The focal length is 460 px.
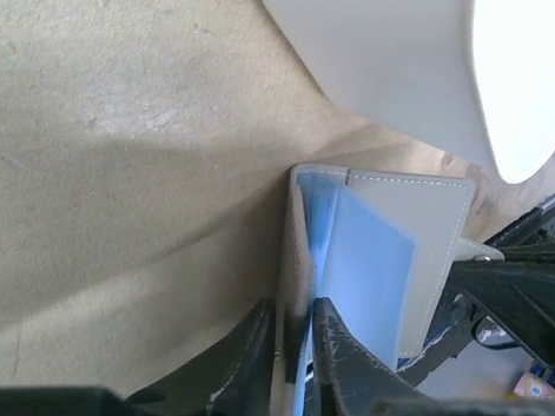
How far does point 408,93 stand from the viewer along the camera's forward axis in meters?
0.12

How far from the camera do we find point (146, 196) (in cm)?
14.9

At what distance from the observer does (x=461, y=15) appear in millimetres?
88

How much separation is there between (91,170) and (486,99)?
0.11m

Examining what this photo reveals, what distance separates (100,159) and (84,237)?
0.02 m

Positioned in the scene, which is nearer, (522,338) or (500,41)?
(500,41)

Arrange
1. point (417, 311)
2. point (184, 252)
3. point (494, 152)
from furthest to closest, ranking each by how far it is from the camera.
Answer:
point (417, 311), point (184, 252), point (494, 152)

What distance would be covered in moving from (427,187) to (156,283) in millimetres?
115

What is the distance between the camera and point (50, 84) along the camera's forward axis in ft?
0.39

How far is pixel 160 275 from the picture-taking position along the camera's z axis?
0.543 ft

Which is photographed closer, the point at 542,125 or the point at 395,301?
the point at 542,125

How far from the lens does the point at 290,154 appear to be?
18.4cm

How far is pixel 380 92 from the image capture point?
13.6 centimetres

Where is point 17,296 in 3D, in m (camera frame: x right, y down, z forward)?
(-0.073, 0.025, 0.134)

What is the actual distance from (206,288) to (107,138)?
0.241 ft

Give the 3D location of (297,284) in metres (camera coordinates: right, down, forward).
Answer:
(0.006, 0.022, 0.129)

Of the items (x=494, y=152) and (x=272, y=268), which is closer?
(x=494, y=152)

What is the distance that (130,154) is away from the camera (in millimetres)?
140

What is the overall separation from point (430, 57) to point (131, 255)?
4.29 inches

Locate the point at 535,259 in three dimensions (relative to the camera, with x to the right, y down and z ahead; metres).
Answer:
(0.140, 0.028, 0.235)

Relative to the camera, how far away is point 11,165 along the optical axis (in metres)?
0.12

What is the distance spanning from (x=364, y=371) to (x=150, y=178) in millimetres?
94

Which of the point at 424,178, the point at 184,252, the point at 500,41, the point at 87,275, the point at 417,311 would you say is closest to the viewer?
the point at 500,41
